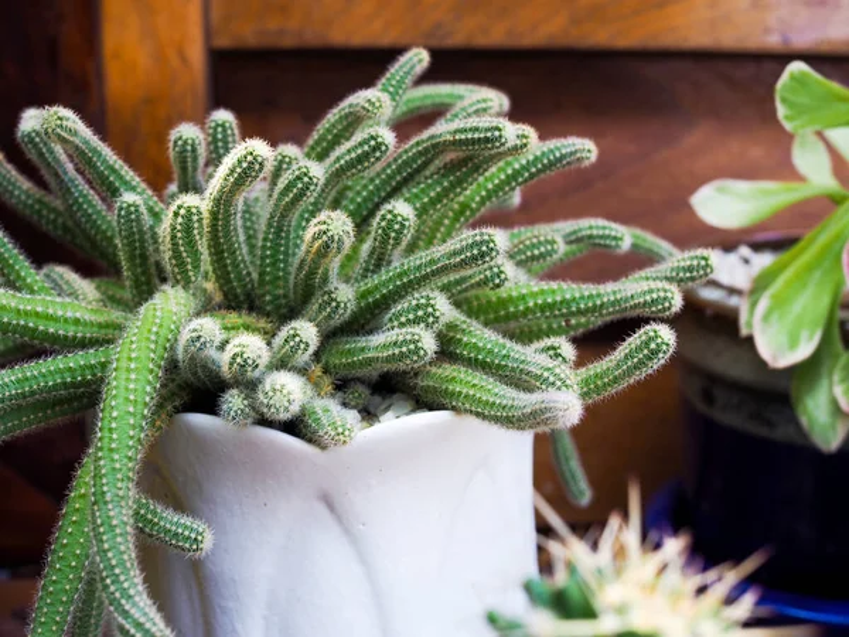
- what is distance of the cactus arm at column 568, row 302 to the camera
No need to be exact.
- 38 centimeters
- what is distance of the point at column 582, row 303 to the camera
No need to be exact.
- 38 centimeters
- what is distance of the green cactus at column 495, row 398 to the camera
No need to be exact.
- 36 centimeters
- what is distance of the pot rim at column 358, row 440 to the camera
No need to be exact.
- 35 centimeters
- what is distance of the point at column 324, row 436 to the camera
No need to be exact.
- 35 centimeters
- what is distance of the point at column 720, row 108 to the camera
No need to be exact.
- 55 centimeters
